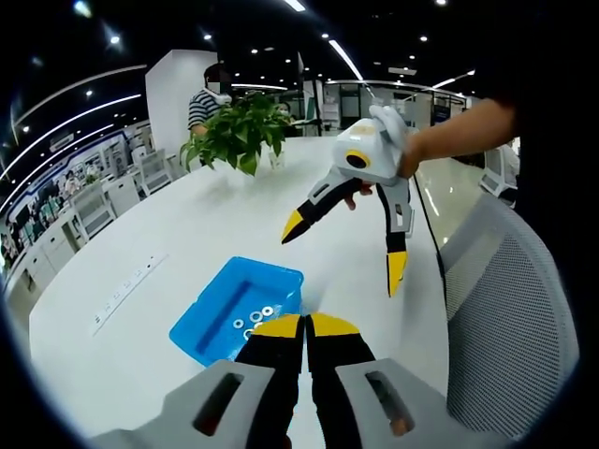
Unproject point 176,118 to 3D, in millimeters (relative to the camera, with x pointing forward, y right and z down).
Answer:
(2262, -1967, -1659)

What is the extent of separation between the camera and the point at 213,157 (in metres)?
0.62

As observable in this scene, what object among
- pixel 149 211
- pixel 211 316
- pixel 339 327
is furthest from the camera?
pixel 149 211

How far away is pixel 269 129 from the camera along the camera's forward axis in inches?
22.32

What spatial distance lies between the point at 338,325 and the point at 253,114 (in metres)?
0.65

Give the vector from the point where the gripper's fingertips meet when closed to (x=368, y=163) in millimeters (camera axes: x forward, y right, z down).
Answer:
(73, 63, -122)

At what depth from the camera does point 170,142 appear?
2458mm

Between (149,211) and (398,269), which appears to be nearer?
(398,269)

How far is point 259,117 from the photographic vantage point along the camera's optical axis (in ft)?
1.82

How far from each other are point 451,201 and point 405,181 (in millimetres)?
2758

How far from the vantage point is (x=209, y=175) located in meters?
0.92

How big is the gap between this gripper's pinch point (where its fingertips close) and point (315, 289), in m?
0.19

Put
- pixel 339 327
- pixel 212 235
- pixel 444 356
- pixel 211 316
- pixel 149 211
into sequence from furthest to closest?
1. pixel 149 211
2. pixel 212 235
3. pixel 211 316
4. pixel 444 356
5. pixel 339 327

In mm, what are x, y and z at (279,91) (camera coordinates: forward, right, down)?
(4782, -702, -3916)

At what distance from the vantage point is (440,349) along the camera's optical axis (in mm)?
175

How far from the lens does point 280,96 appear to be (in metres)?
4.91

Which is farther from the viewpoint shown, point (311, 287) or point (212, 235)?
point (212, 235)

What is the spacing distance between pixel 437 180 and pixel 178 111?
14.505 feet

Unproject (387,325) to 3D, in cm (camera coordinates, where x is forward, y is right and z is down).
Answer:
(22.9, 11.4, 13.7)

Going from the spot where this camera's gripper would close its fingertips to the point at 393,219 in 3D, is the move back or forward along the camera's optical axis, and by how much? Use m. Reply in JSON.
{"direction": "forward", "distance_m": 0.090}

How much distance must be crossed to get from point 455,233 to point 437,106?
6.24m

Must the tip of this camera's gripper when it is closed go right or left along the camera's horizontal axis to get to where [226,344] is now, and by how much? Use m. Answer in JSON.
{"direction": "left", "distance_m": 0.108}

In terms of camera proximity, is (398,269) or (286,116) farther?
(286,116)

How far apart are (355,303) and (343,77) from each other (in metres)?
6.35

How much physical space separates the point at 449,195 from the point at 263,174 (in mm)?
2806

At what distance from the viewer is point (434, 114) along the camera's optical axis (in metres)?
4.13

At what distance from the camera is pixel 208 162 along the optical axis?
62.4 cm
